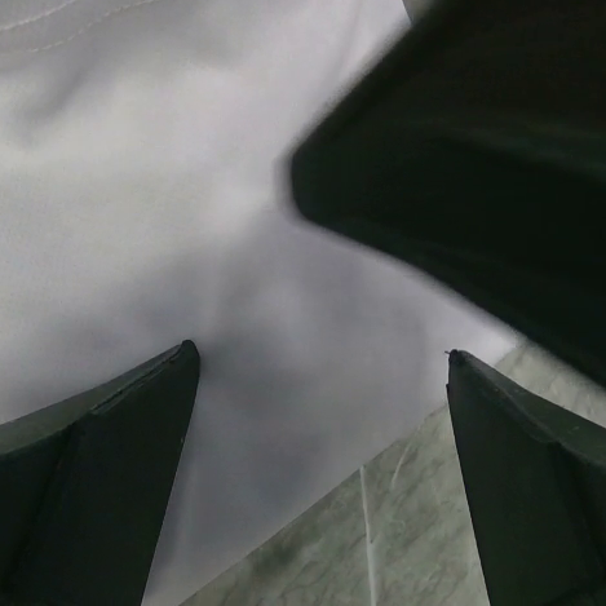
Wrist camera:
1. If the gripper moves 0.024 m in the direction it points, is it still short of the white fabric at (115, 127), or not?
1: Yes
2: No
1
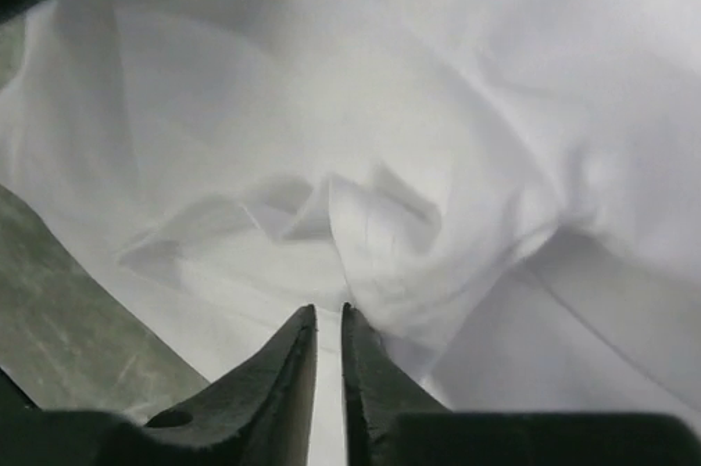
2. If the gripper moves 0.03 m in the direction it points, is it still short of the white fabric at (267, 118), or not?
1: No
2: Yes
2
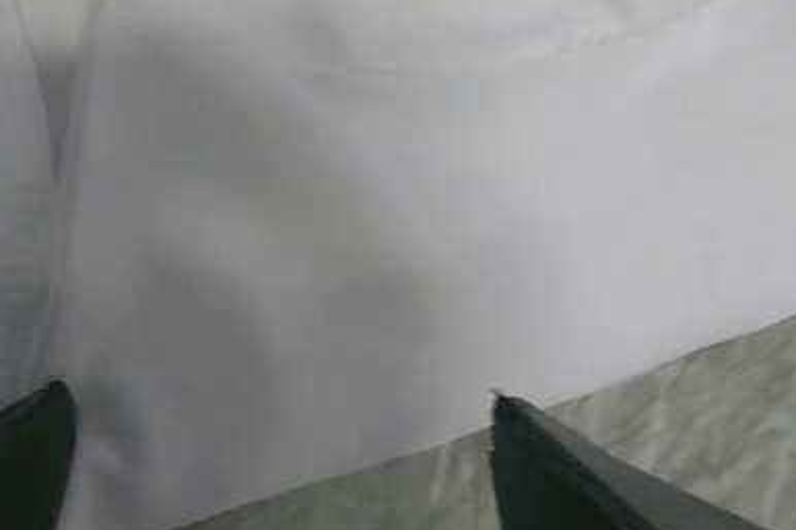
3. If the gripper moves 0.046 m in the direction it points, is it still short of the white fabric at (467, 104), or not?
1: No
2: Yes
2
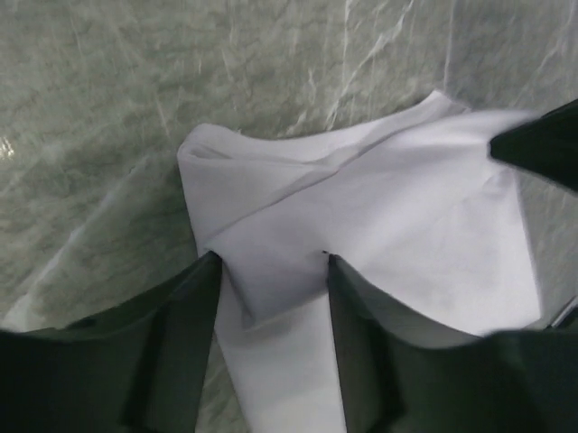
4. If the gripper moves 0.076 m in the direction it points, is it still short of the white cloth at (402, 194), or not?
1: Yes
2: No
2
